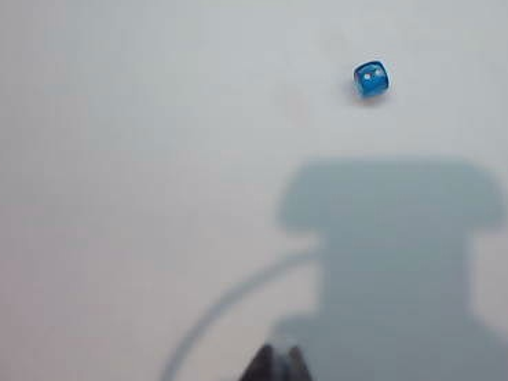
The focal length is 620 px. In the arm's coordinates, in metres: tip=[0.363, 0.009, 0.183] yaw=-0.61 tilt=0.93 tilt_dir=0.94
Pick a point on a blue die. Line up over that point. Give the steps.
Blue die: pixel (372, 77)
Going straight down, the gripper lands at: (301, 353)
Offset right in the image ≈ 0.024 m
Offset up in the image ≈ 0.103 m
Image right, in the arm's axes = (cos(yaw), sin(yaw)) = (cos(-0.61), sin(-0.61)) = (0.820, -0.573)
Image up, in the arm's axes = (-sin(yaw), cos(yaw)) = (0.573, 0.820)
Move = offset right × image right + offset up × image up = 0.024 × (0.820, -0.573) + 0.103 × (0.573, 0.820) = (0.079, 0.071) m
New position = tip + move = (0.363, 0.009) + (0.079, 0.071) = (0.442, 0.080) m
Length of the move = √(0.079² + 0.071²) = 0.106 m
Lined up already (within 0.02 m)? 0.106 ≥ 0.02, so no
